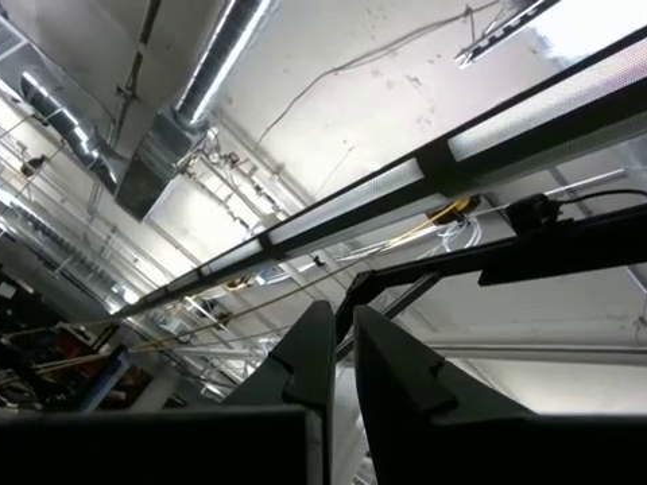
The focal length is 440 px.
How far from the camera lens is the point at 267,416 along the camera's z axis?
36 millimetres

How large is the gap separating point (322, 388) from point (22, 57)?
10.051ft

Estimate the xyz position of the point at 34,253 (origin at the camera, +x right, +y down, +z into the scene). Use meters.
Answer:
(-2.963, 0.118, 4.334)

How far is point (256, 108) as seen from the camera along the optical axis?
187.1 centimetres

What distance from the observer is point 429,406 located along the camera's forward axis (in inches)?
2.41

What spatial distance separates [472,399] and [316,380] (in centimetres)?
2.3

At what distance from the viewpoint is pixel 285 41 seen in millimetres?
1558

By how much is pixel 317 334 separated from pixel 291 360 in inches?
0.49

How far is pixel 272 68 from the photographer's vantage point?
1.671m

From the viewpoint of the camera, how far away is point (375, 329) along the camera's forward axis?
91mm

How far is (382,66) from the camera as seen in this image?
4.754ft

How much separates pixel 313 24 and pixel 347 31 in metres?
0.124

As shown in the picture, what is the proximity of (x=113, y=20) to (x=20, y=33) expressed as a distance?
86.4 cm

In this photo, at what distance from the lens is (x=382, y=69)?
145.7 cm

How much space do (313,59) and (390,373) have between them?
5.348 ft

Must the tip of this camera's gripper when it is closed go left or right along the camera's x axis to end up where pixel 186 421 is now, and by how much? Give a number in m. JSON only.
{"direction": "left", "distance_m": 0.017}

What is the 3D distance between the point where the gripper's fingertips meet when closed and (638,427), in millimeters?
75

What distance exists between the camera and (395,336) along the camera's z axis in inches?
3.38

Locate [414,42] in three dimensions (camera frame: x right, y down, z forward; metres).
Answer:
(0.275, -0.609, 1.338)

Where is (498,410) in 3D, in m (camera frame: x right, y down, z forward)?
(0.024, 0.023, 0.060)
